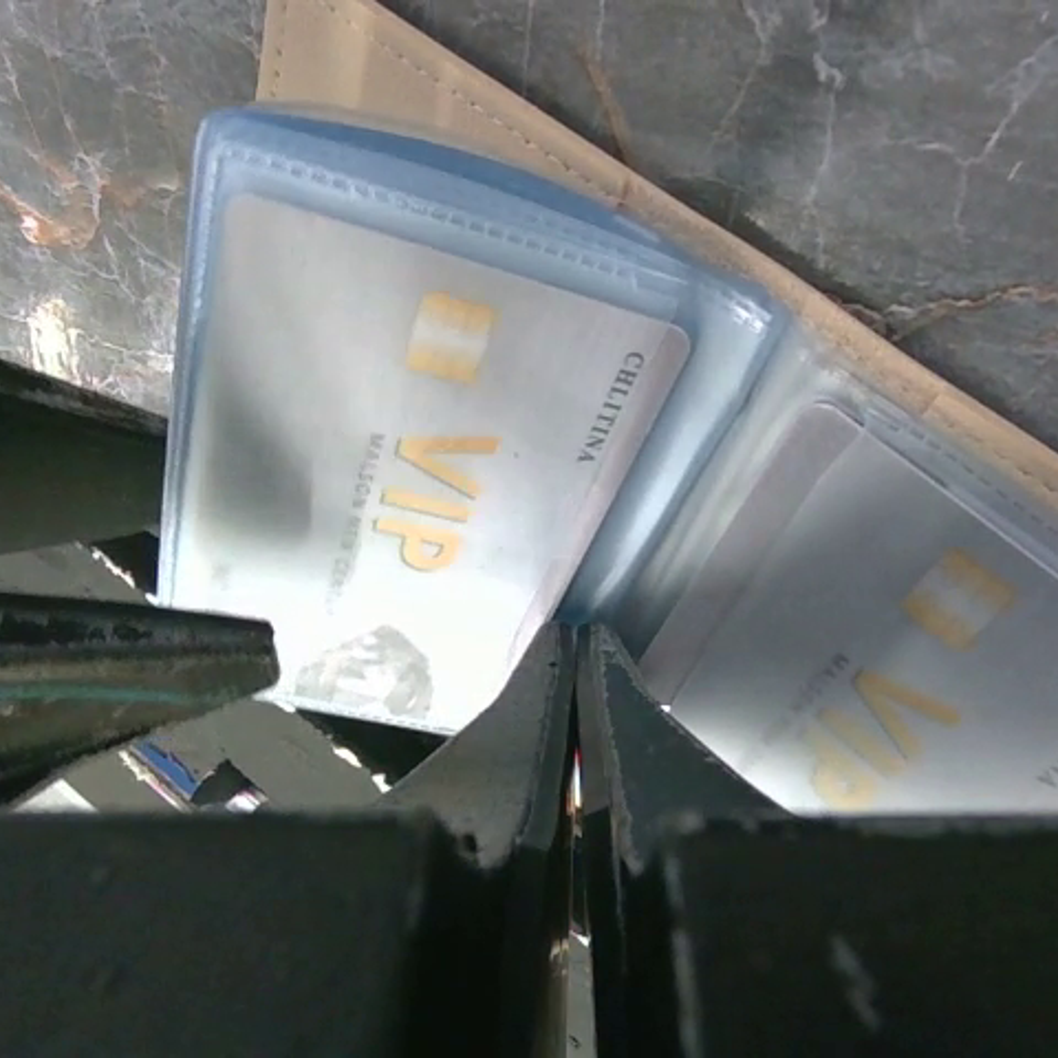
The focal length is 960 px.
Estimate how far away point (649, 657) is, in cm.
13.9
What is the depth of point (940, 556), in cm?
10.9
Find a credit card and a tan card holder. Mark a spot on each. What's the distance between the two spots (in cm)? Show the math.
Credit card: at (430, 395), depth ~ 12.0 cm
Tan card holder: at (347, 60), depth ~ 13.0 cm
Difference in the image plane ~ 4.9 cm
Depth difference = 13.0 - 12.0 = 1.0 cm
Distance = sqrt(difference in the image plane**2 + depth difference**2) = sqrt(4.9**2 + 1.0**2) = 5.0 cm
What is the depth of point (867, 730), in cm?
12.3
